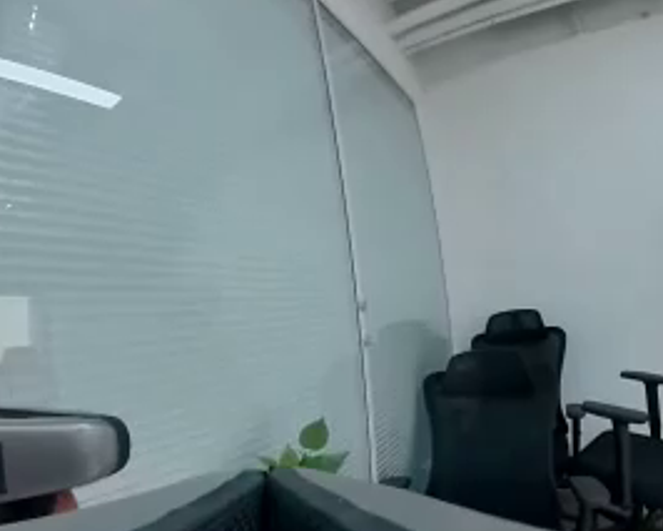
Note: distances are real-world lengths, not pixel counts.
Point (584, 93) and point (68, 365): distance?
Approximately 253.0 cm.
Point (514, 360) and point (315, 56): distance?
Approximately 124.5 cm.
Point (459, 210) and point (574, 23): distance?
Approximately 134.8 cm.
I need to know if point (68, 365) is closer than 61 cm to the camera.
yes
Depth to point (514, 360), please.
I'd estimate 123.0 cm.
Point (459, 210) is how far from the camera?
That's 217.8 cm.
